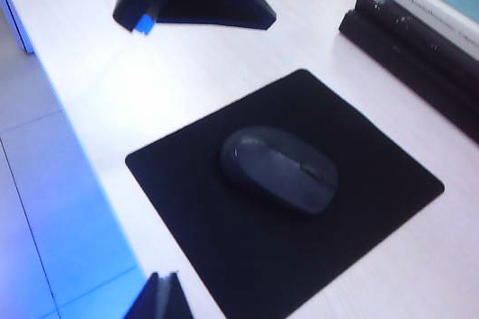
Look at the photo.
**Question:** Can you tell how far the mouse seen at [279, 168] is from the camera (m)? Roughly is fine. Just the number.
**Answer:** 0.33

